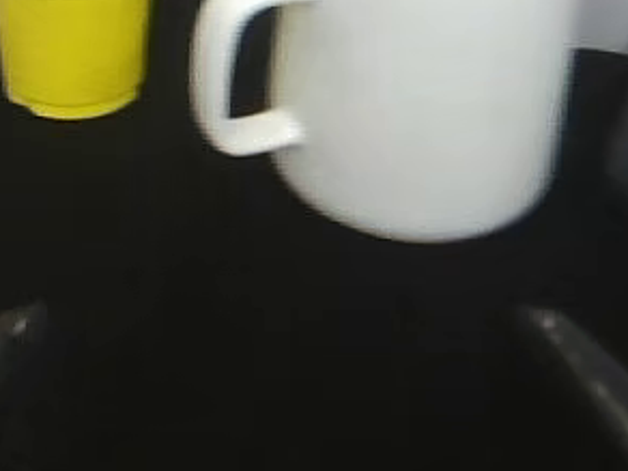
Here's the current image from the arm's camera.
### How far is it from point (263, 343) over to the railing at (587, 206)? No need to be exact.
This image doesn't seem to have a railing in it.

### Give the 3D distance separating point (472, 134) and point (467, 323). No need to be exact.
About 2 inches apart.

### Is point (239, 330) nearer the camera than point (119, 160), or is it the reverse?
It's point (239, 330).

